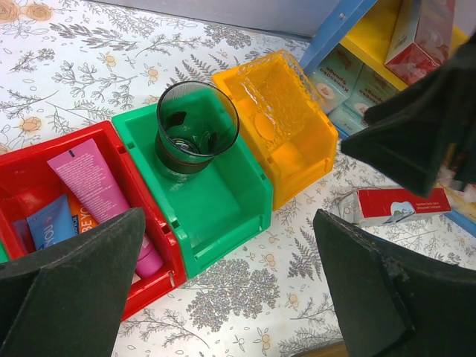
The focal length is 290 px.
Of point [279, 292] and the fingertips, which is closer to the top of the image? the fingertips
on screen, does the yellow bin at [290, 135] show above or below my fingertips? above
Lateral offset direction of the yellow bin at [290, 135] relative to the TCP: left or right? right
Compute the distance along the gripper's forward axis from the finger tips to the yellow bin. 6.9 in
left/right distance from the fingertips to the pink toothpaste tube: 5.6 in to the left
